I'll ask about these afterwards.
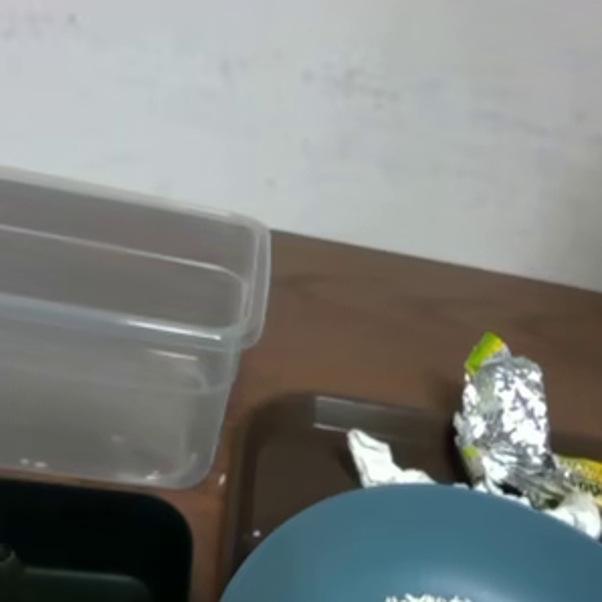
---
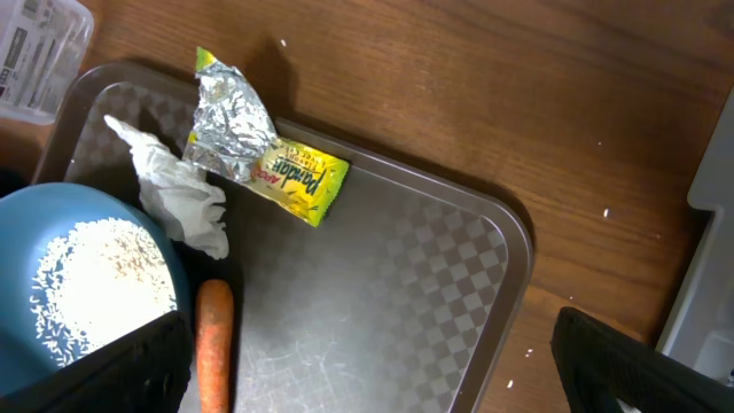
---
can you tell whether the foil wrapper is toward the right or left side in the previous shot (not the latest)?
right
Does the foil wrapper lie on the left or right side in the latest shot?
left
